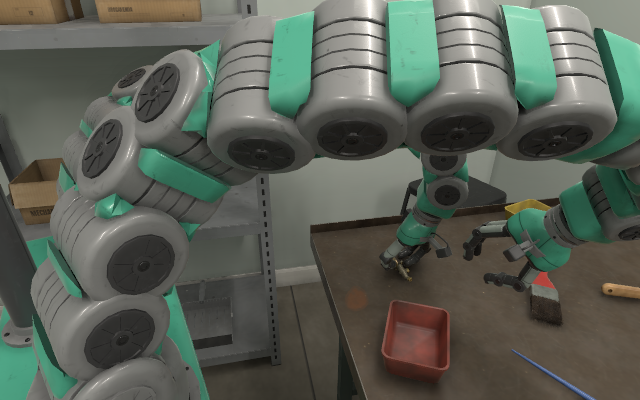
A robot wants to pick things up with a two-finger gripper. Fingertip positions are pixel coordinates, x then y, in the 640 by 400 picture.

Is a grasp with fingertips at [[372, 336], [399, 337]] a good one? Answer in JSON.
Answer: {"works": true}

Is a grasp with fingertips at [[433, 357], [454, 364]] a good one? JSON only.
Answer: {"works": true}

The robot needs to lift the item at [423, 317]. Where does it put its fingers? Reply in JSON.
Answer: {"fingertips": [[429, 349], [458, 354]]}

